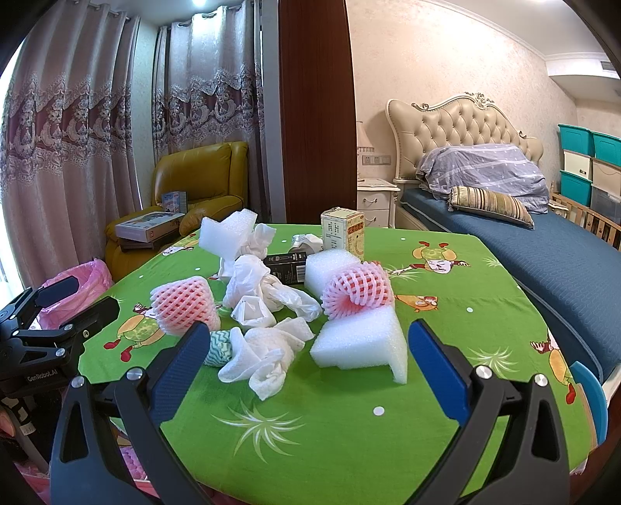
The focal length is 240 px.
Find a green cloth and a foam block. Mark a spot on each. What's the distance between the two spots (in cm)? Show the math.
Green cloth: pixel (313, 444), depth: about 15.3 cm
Foam block: pixel (324, 265), depth: about 32.5 cm
Gap across the image: about 14.4 cm
Depth gap = 32.5 - 15.3 = 17.2 cm
Distance = sqrt(gap across the image^2 + depth gap^2) = sqrt(14.4^2 + 17.2^2) = 22.4 cm
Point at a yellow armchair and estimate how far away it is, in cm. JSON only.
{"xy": [212, 174], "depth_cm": 153.6}
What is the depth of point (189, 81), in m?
1.47
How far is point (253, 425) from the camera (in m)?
0.17
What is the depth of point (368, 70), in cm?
157.9
